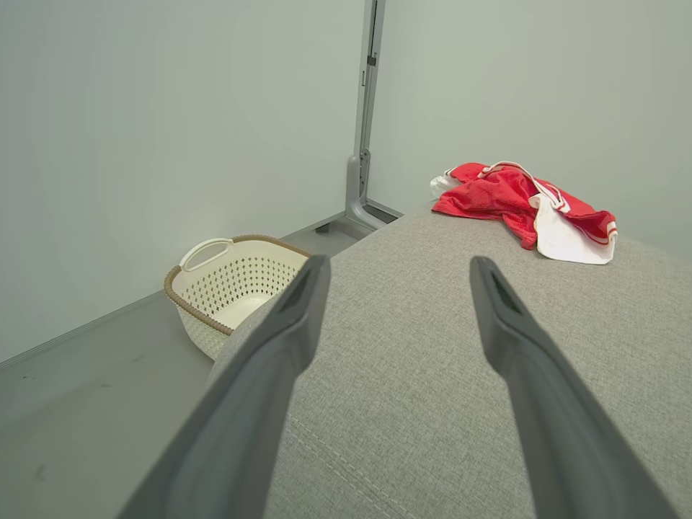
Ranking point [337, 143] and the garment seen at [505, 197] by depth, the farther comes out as point [337, 143].
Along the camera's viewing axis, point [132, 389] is 625 mm out.
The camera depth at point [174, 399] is 608 mm.
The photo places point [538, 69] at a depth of 684 mm.
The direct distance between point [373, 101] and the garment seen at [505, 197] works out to 681 mm.
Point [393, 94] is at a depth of 939 mm.
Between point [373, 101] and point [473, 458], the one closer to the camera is point [473, 458].
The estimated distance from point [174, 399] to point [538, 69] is 933 mm.
